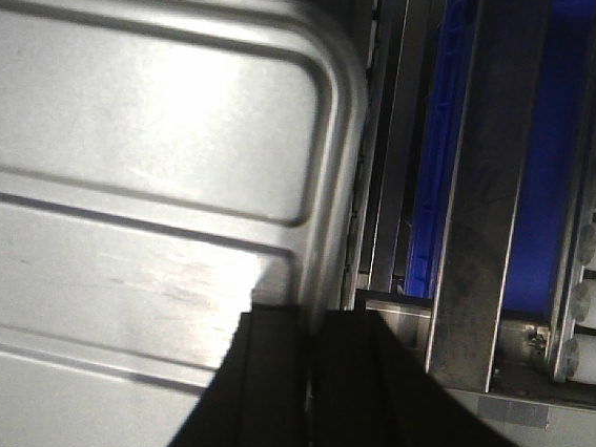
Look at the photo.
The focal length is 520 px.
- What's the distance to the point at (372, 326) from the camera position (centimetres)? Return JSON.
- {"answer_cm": 10.3}
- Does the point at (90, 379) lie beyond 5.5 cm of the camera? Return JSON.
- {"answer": true}
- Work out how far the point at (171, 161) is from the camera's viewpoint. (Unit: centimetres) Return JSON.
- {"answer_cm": 11.4}
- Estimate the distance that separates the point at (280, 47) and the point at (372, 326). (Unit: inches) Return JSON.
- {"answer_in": 2.3}
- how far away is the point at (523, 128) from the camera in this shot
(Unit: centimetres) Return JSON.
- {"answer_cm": 27.2}
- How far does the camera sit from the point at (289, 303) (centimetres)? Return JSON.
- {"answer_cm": 11.5}
